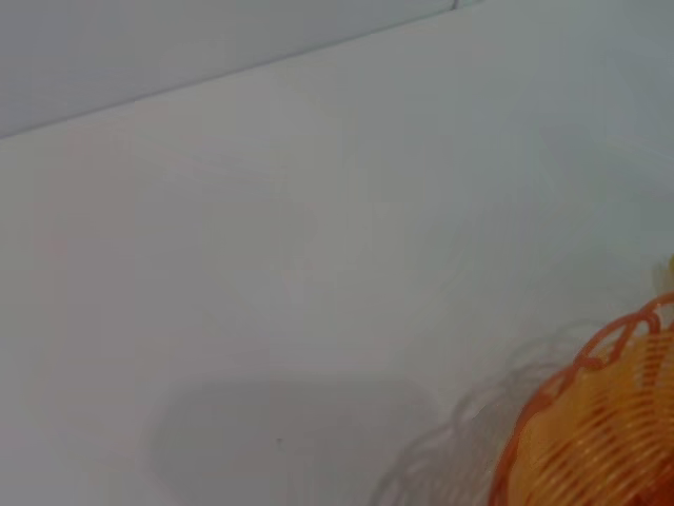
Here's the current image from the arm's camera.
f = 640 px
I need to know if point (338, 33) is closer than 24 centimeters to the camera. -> no
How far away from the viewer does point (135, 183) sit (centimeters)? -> It's 34.0 centimeters away.
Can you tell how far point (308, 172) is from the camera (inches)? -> Approximately 14.8 inches.
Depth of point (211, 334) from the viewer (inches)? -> Close to 11.3 inches.
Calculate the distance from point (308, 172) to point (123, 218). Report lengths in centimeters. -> It comes to 10.9 centimeters.
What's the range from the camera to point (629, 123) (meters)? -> The depth is 0.492 meters.
